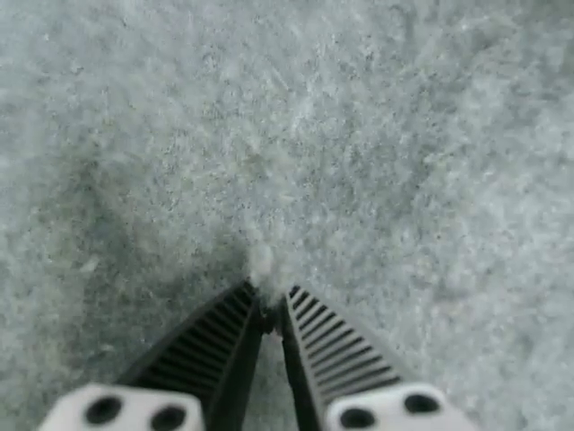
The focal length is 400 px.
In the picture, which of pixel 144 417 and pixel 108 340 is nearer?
pixel 144 417

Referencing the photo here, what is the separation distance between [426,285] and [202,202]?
7.8 cm

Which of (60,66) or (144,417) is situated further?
(60,66)

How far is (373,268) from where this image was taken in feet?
0.41

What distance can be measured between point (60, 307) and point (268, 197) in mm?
88

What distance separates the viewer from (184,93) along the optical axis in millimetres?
144

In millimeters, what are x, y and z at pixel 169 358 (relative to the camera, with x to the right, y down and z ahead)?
(-26, 31, 89)

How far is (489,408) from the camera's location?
116 mm

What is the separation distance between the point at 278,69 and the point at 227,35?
0.02 metres

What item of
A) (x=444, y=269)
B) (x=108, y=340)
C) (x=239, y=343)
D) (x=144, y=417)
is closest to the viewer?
(x=144, y=417)

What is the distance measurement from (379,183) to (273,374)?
6.9 cm

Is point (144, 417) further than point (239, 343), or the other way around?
point (239, 343)

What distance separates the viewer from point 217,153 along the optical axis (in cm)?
13.9

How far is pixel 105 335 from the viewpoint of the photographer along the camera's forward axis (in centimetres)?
14.5

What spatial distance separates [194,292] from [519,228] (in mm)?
104

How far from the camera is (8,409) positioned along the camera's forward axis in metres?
0.15

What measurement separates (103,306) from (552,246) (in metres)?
0.15

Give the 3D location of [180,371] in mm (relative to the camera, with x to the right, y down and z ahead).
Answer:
(-23, 33, 87)

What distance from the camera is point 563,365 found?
0.11 metres

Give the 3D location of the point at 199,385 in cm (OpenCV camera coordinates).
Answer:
(-1.8, 3.5, 8.4)

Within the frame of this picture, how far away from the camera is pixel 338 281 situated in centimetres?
12.9

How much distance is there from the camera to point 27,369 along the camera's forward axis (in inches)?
5.95

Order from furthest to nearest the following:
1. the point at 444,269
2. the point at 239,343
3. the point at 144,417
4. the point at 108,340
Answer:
the point at 108,340 > the point at 444,269 > the point at 239,343 > the point at 144,417
